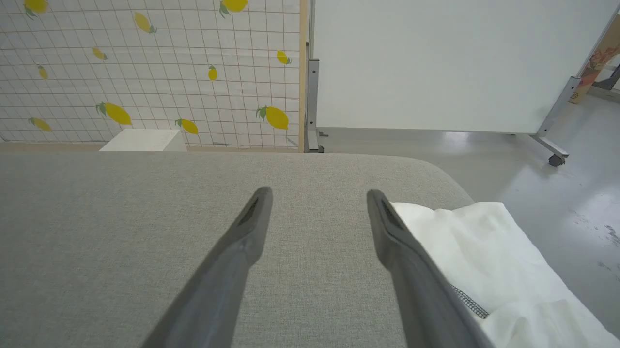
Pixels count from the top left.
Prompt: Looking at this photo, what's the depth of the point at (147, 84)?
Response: approximately 808 mm

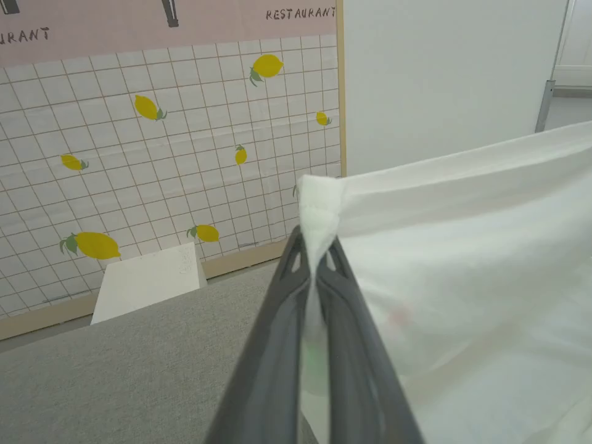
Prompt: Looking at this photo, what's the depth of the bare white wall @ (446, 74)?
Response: approximately 1093 mm

